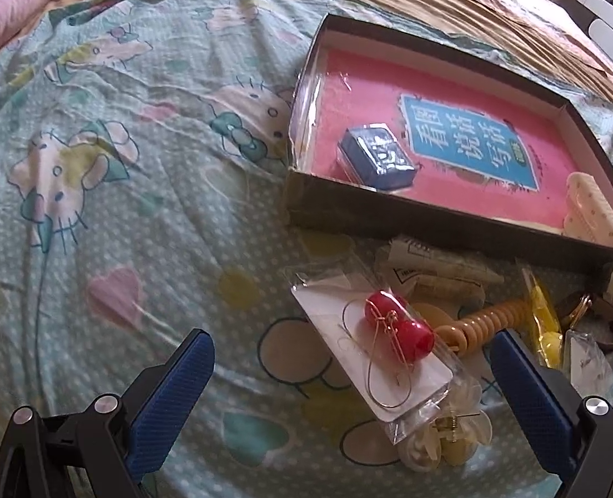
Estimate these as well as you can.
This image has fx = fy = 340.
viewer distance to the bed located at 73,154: 18.3 centimetres
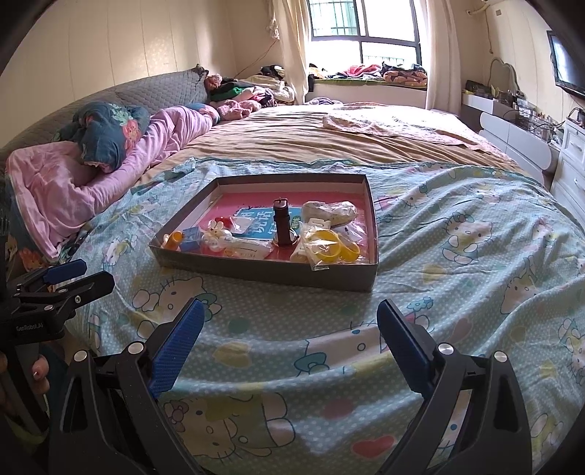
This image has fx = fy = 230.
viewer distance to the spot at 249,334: 20.3 centimetres
